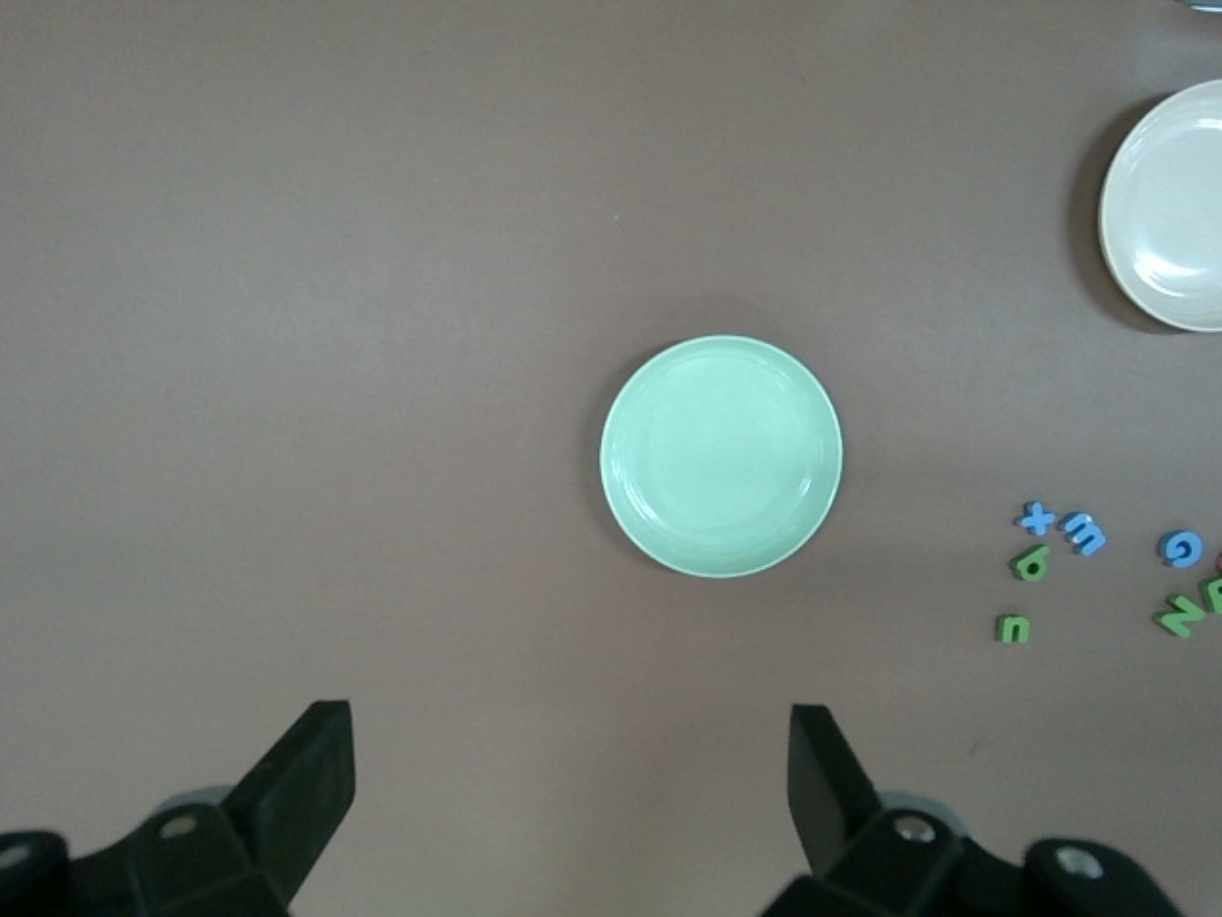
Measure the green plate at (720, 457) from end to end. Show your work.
Actual size ~ 20.1 cm
Edges: (721, 335), (721, 577)
Size in the image = 577 - 335 = 242 px
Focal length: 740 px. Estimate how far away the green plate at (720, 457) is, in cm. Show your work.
Distance from the camera = focal length * actual size / size in the image = 740 * 20.1 / 242 = 61.5 cm
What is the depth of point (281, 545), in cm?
62.9
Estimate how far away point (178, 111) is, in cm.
58.5
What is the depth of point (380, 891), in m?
0.670
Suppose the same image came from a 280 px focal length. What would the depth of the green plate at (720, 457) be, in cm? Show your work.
Distance from the camera = focal length * actual size / size in the image = 280 * 20.1 / 242 = 23.3 cm
